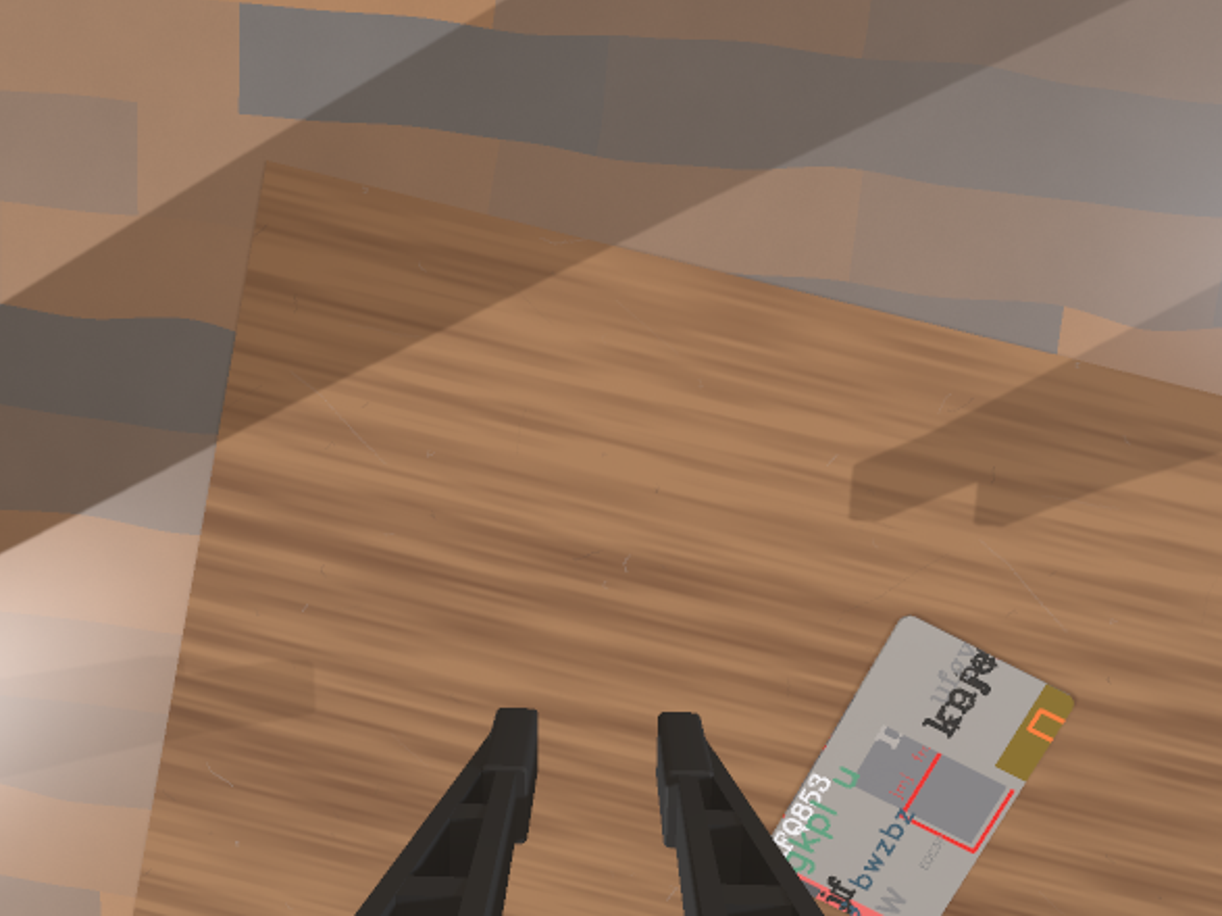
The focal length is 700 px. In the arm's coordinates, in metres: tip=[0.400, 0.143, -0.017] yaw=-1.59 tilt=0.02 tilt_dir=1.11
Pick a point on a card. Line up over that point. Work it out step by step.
Card: pixel (917, 775)
Where the gripper would land: (604, 627)
Offset right in the picture: about 0.089 m
Offset up in the picture: about -0.040 m
Picture right, in the arm's axes = (cos(yaw), sin(yaw)) = (cos(-1.59), sin(-1.59)) = (-0.019, -1.000)
Picture up, in the arm's axes = (-sin(yaw), cos(yaw)) = (1.000, -0.019)
Move = offset right * picture right + offset up * picture up = 0.089 * (-0.019, -1.000) + (-0.040) * (1.000, -0.019) = (-0.042, -0.088) m
New position = tip + move = (0.400, 0.143) + (-0.042, -0.088) = (0.358, 0.055) m
Length of the move = sqrt((-0.042)^2 + (-0.088)^2) = 0.098 m
Lined up before the move (within 0.02 m)? 0.098 >= 0.02, so no
